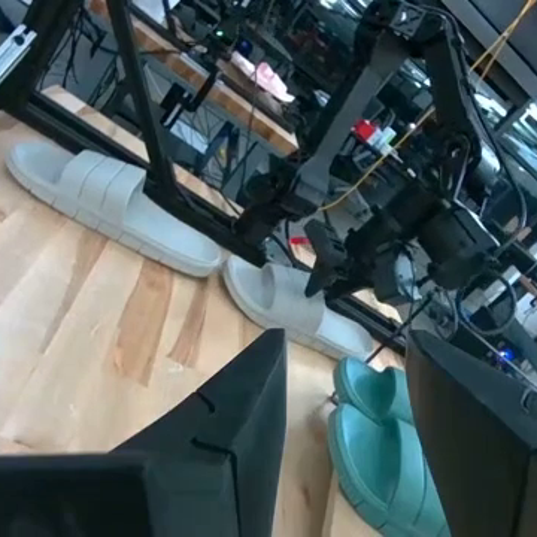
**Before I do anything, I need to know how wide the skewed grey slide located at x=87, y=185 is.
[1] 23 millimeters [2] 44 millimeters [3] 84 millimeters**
3

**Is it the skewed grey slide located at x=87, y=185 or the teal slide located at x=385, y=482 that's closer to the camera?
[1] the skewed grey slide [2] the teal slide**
2

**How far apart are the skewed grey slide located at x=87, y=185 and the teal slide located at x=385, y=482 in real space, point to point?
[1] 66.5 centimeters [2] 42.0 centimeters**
2

